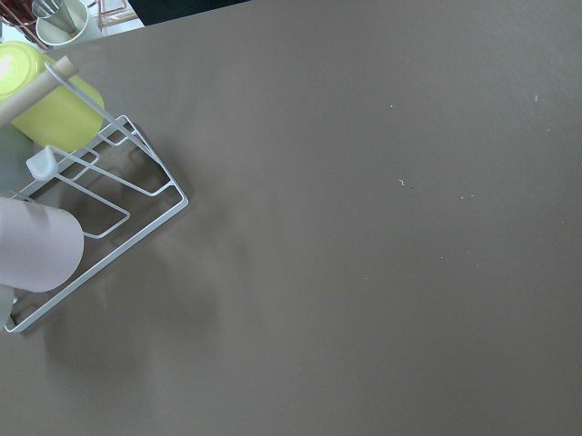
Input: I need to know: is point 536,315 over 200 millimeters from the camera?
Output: Yes.
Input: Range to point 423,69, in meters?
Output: 0.460
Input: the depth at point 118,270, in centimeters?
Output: 44.8
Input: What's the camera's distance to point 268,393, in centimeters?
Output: 39.8
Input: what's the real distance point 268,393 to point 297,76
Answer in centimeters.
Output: 33.6
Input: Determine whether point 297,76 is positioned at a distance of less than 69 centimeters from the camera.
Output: Yes.
